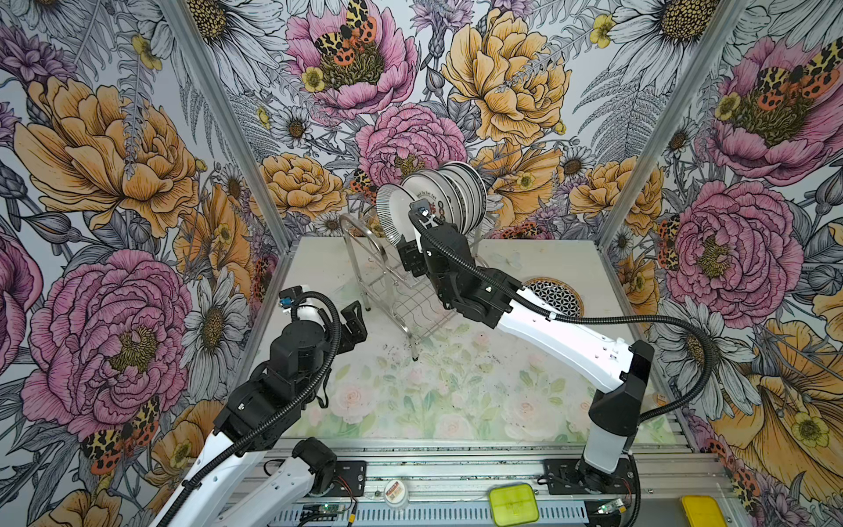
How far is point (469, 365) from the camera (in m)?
0.936
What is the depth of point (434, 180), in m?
0.721
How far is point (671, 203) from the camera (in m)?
0.931
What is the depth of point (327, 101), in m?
0.894
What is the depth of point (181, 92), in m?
0.758
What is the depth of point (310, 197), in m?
1.125
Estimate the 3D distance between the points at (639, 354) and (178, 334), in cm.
90.1
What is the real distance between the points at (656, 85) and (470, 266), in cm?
84.3
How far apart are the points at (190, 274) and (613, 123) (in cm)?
117.2
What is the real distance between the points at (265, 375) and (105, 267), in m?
0.370
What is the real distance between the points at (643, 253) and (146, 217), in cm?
129.4
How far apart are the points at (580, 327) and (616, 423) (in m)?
0.148
